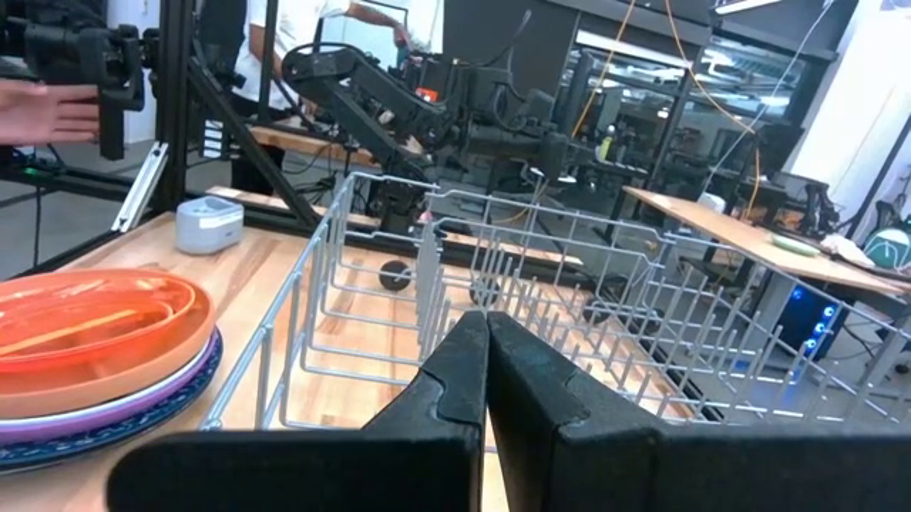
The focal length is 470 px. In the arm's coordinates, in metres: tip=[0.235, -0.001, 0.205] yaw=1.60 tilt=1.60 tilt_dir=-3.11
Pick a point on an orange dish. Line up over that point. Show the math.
Orange dish: at (86, 330)
Spot straight below the gripper: below the picture
Offset right in the picture ~ -0.248 m
Offset up in the picture ~ 0.208 m
Picture right, in the arm's axes = (cos(yaw), sin(yaw)) = (cos(1.60), sin(1.60)) = (-0.029, 1.000)
Picture up, in the arm's axes = (-sin(yaw), cos(yaw)) = (-1.000, -0.029)
Move = offset right * picture right + offset up * picture up = -0.248 * (-0.029, 1.000) + 0.208 * (-1.000, -0.029) = (-0.201, -0.254) m
Goal = tip + move = (0.235, -0.001) + (-0.201, -0.254) = (0.034, -0.255) m
Length of the move = sqrt((-0.201)**2 + (-0.254)**2) = 0.324 m
Lined up to begin with (within 0.02 m)? 0.324 >= 0.02, so no
